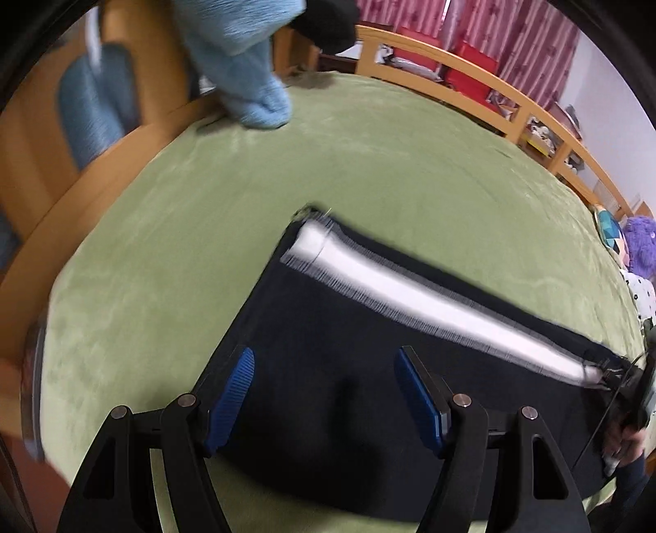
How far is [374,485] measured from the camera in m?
0.132

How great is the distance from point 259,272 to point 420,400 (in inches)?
7.18

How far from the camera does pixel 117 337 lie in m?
0.162

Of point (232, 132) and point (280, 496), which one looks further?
point (232, 132)

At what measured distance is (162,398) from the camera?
0.485 feet

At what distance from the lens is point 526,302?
26.9cm

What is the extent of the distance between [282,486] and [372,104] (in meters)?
0.813

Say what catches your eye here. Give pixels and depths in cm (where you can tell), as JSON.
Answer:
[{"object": "pale blue fleece garment", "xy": [246, 73], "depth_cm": 30.8}, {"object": "curved orange wooden bed rail", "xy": [471, 82]}, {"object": "green plush bed cover", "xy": [369, 163], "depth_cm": 37.2}]

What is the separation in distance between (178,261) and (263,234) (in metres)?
0.091

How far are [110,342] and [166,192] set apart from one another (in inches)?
7.89

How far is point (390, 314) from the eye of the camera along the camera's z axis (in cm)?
20.5

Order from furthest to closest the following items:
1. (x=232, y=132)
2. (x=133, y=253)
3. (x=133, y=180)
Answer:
(x=232, y=132)
(x=133, y=180)
(x=133, y=253)

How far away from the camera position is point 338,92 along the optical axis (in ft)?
1.996

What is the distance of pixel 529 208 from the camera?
441mm

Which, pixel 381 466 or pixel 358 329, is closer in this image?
pixel 381 466

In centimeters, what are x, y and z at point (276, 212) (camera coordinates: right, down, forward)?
(-5.4, -8.1, 27.3)

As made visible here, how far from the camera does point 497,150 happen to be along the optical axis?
2.008 feet

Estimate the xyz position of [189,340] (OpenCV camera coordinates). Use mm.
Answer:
(-108, 44, 179)
